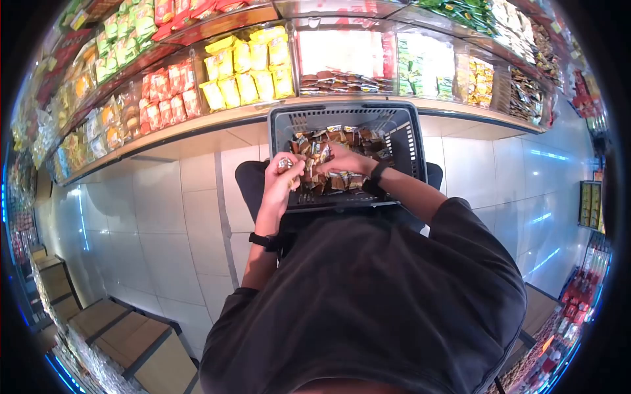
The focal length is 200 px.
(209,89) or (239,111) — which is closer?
(209,89)

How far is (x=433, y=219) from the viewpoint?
35.4 cm

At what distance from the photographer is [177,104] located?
0.51 metres

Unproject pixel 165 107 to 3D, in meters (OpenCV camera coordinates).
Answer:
(-0.482, -0.303, 0.502)

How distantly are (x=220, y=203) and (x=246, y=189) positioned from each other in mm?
635

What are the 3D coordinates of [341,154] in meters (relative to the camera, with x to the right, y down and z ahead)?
(0.087, -0.115, 0.532)

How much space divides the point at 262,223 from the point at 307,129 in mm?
465

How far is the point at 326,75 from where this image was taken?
0.54m

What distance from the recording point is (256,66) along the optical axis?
48.1 centimetres

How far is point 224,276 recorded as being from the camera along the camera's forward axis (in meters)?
1.20

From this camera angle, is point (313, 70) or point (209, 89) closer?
point (209, 89)

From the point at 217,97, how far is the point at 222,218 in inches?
32.97

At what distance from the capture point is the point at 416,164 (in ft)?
1.95

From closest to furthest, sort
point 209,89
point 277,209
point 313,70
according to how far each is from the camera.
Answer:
point 277,209, point 209,89, point 313,70

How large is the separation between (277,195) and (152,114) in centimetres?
57.0

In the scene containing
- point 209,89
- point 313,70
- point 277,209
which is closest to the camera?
point 277,209

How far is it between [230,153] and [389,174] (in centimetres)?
98.3

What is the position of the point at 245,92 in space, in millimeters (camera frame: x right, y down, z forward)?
(-189, -310, 520)

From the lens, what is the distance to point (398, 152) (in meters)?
0.70

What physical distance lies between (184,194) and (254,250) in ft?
3.46

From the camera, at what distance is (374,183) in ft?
1.62

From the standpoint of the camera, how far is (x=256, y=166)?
0.63 metres

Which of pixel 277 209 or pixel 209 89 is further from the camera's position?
pixel 209 89
